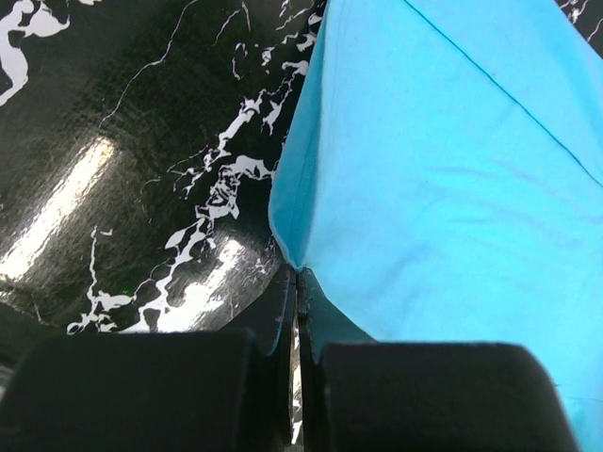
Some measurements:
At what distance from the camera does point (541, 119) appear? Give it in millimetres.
In this image, the depth of point (541, 119) is roughly 325 mm.

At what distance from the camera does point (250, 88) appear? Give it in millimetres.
Looking through the camera, point (250, 88) is about 242 mm away.

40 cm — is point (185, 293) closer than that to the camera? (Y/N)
Y

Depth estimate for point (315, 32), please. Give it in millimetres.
The camera is separated from point (315, 32) by 254 mm.

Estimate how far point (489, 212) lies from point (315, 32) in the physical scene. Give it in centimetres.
Taking depth into account, point (315, 32) and point (489, 212) are 20.9 cm apart.

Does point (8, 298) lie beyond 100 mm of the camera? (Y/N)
Y

